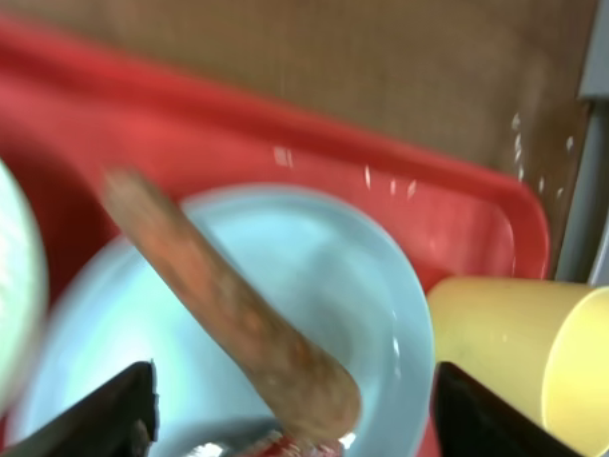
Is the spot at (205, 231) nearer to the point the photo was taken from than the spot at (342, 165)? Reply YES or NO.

YES

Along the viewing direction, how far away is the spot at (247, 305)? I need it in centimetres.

I'd say 15.6 cm.

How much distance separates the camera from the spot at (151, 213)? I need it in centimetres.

About 13.5 cm.

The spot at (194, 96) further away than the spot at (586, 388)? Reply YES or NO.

NO

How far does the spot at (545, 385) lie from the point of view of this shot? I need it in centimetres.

Looks like 16.6 cm.

